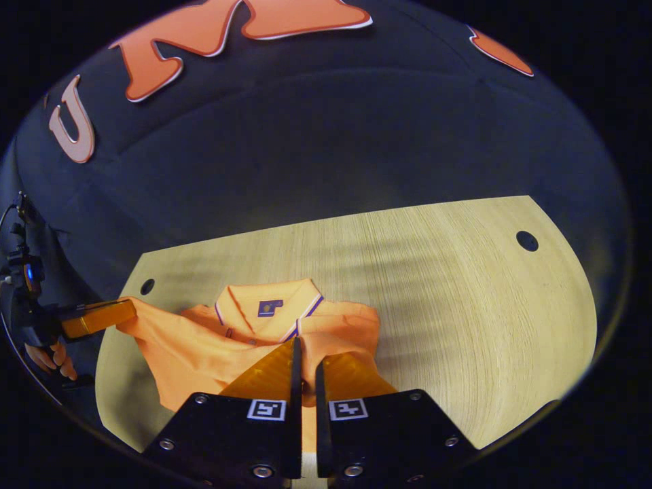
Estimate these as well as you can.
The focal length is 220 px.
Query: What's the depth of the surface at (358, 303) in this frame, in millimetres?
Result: About 264 mm
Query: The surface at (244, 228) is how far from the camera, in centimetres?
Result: About 42.4 cm
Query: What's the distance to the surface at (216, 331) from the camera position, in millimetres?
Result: About 257 mm
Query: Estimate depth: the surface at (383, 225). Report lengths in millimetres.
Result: About 373 mm
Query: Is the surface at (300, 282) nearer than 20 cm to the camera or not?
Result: No
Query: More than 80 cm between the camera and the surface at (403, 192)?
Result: No
